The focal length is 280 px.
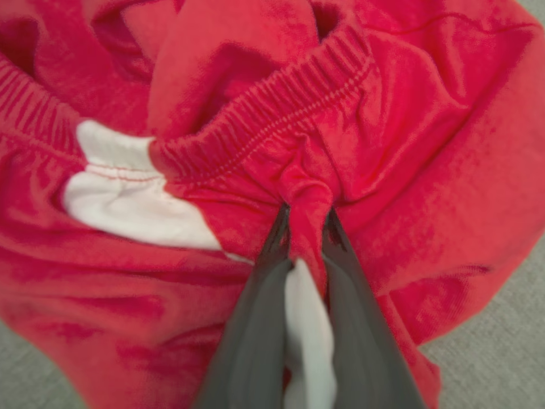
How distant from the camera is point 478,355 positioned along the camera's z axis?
6.8cm

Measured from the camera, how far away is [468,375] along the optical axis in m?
0.067

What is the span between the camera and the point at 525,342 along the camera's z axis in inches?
2.70

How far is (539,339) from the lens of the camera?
0.226 ft
